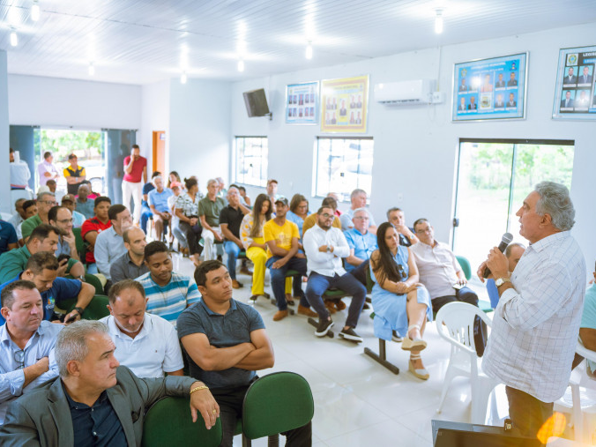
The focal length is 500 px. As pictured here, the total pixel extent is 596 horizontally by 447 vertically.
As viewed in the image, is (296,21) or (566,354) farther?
(296,21)

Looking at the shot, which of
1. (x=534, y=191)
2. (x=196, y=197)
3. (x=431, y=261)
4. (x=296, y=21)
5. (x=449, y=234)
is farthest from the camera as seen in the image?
(x=196, y=197)

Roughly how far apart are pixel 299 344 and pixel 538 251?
303 cm

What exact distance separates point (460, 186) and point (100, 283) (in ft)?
15.7

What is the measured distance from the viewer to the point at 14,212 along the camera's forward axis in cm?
882

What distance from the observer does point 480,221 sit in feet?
21.7

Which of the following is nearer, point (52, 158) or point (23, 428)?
point (23, 428)

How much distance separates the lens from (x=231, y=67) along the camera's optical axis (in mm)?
9544

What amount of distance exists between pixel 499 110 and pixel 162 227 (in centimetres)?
613

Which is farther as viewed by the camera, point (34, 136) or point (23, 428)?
point (34, 136)

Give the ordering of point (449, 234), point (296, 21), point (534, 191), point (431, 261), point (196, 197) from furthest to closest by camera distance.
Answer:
point (196, 197) > point (449, 234) > point (296, 21) > point (431, 261) > point (534, 191)

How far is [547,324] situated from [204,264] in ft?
5.92

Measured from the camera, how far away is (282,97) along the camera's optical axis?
10173mm

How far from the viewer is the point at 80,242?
198 inches

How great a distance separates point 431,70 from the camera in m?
6.83

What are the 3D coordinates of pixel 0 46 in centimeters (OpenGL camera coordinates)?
(-468, 279, -804)

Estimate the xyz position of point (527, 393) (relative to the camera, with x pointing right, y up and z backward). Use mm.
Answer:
(1054, -781, -2293)

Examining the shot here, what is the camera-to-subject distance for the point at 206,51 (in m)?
7.91

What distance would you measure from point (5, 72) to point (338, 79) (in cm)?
555

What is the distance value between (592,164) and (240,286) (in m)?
4.42

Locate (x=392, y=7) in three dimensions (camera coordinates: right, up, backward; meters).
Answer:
(0.92, 2.10, -4.88)

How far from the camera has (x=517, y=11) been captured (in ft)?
15.8

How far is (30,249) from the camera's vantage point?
3603 mm
